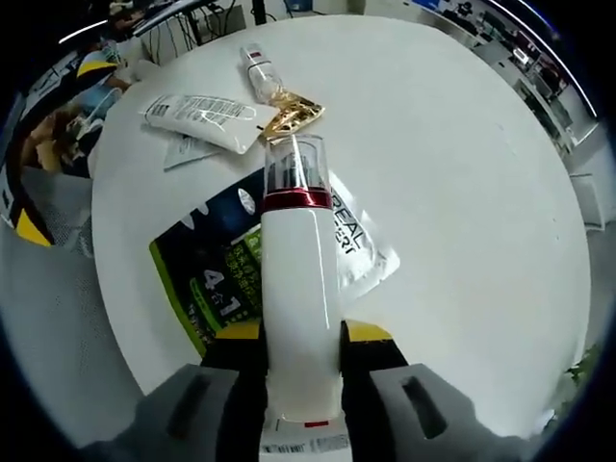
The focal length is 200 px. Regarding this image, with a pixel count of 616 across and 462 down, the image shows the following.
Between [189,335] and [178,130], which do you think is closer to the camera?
[189,335]

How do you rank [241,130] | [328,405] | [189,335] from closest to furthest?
[328,405] → [189,335] → [241,130]

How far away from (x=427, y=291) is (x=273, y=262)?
0.379ft

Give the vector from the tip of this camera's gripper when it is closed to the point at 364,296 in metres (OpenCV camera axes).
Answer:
(0.029, -0.011, 0.000)

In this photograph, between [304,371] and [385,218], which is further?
[385,218]

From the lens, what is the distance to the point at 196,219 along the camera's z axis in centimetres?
13.9

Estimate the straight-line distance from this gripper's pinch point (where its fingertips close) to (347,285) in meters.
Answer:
0.026

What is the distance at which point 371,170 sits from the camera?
0.502 feet

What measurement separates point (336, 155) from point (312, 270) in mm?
106

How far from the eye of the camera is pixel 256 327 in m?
0.089

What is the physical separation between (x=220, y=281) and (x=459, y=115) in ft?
1.085

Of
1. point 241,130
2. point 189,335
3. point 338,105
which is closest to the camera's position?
point 189,335

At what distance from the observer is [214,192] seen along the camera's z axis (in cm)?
14.9

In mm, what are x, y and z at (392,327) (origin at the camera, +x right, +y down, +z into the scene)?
(61, 68, 122)

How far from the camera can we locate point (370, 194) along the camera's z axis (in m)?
0.148

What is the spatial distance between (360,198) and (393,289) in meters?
0.070

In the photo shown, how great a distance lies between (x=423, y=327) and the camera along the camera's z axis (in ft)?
0.395

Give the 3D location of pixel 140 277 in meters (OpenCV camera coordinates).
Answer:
(-0.143, 0.040, 0.131)

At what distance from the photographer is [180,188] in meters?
0.151

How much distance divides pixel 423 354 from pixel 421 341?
1.3 centimetres

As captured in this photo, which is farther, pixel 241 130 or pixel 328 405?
pixel 241 130

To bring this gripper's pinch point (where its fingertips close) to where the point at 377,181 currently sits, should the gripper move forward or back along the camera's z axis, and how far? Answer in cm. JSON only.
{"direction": "forward", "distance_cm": 2.3}

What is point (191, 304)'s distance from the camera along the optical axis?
0.404 ft

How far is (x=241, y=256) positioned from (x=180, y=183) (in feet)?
0.304

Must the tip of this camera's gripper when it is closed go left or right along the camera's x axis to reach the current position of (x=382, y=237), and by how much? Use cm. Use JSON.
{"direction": "right", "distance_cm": 4.4}

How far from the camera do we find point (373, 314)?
0.125m

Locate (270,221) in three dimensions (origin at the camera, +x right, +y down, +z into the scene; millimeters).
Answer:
(-17, -5, 100)
